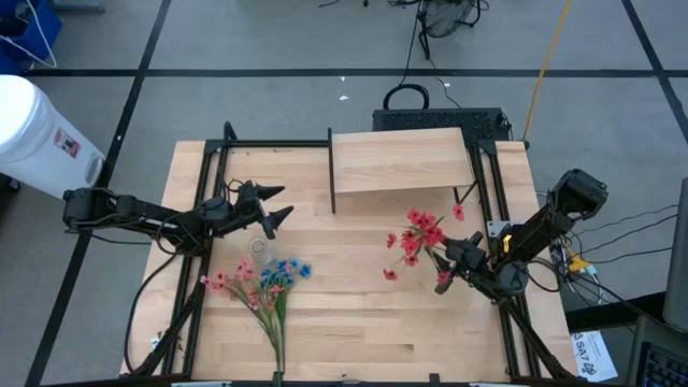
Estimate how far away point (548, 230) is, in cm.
70.5
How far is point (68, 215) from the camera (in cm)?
69.3
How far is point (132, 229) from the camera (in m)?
0.815
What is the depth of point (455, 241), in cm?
83.4
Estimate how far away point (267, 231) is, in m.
0.857
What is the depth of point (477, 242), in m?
0.820
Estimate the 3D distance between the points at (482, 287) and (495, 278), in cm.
4.7
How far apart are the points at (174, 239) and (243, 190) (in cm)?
22.9
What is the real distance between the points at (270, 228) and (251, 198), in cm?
8.9
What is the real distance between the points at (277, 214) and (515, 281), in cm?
57.5
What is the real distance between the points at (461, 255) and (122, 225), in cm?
80.0
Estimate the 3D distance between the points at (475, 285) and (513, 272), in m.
0.102
